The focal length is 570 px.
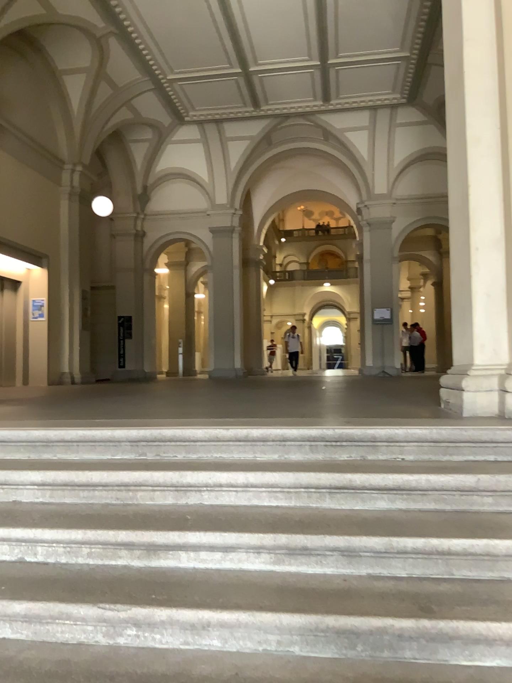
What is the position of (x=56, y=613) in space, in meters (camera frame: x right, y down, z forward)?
(-0.64, 0.90, 1.84)

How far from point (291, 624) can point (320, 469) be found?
87cm

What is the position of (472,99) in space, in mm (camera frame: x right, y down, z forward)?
(1237, -1340, 3254)

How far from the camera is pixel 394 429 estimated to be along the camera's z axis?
2.59 meters

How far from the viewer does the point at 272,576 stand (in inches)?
76.5

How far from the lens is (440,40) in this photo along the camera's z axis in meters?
3.85

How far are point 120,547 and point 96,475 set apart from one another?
0.48 meters

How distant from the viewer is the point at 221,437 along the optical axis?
2.73 m

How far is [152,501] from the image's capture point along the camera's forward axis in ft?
7.66

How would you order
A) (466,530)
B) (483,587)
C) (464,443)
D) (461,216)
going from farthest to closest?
(461,216) → (464,443) → (466,530) → (483,587)

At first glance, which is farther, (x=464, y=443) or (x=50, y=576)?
(x=464, y=443)

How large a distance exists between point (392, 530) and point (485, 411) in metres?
1.20

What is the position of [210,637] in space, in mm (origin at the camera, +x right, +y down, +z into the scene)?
(-136, 931, 1753)

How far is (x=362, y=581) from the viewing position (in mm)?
1901

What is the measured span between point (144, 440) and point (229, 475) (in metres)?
0.49

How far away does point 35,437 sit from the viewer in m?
2.73

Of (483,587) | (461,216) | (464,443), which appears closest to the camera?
(483,587)

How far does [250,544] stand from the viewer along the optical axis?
2064 millimetres

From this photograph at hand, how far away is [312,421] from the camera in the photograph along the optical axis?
2.90m

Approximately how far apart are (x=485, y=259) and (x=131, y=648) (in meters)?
2.60

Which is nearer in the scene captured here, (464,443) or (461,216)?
(464,443)

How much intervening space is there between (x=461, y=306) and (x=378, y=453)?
115 cm

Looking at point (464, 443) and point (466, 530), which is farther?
point (464, 443)
